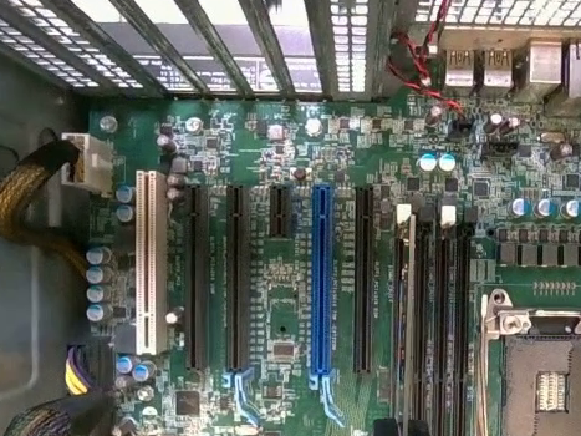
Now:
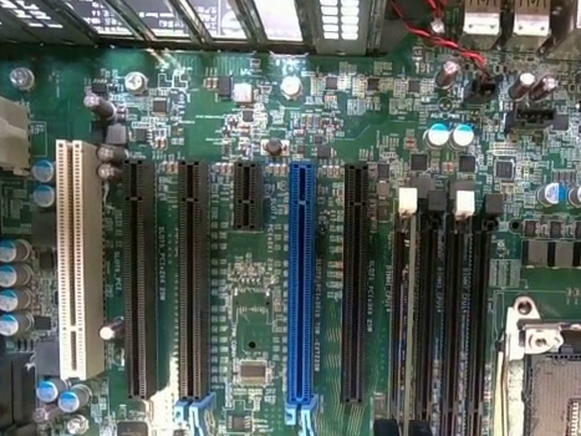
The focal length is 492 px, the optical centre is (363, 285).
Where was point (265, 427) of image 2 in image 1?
[293, 395]
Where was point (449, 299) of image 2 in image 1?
[439, 292]
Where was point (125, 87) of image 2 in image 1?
[185, 129]
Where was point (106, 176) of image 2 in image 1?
[172, 197]
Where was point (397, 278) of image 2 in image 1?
[397, 275]
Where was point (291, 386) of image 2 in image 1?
[314, 361]
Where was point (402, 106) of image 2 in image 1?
[400, 140]
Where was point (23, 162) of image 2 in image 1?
[107, 188]
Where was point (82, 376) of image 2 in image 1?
[153, 352]
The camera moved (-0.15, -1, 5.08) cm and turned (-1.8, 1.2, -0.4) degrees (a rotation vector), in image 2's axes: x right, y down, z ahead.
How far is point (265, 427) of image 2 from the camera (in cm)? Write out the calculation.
Match in image 1: (293, 395)
Lens distortion: small
With the camera's turn undone = (293, 395) rotated by (1.8, -1.2, 0.4) degrees = (282, 379)
Disparity in y = 379 - 427 = -48 px
Pixels from centre = 379 - 285 = 94 px
Depth = (focal length * move down - pixels from centre * move ahead) / disparity = (492 * (-1) - 94 * 5.08) / (-48) = (-492 - 477.52) / (-48) = -969.52 / (-48) = 20.2 cm
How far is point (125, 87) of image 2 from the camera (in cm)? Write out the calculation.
Match in image 1: (185, 129)
Lens distortion: small
With the camera's turn undone = (185, 129) rotated by (1.8, -1.2, 0.4) degrees = (172, 109)
Disparity in x = 172 - 125 = 47 px
Pixels from centre = 172 - 363 = -191 px
Depth = (focal length * move right - pixels from centre * move ahead) / disparity = (492 * (-0.15) - (-191) * 5.08) / 47 = (-73.8 - (-970.28)) / 47 = 896.48 / 47 = 19.1 cm
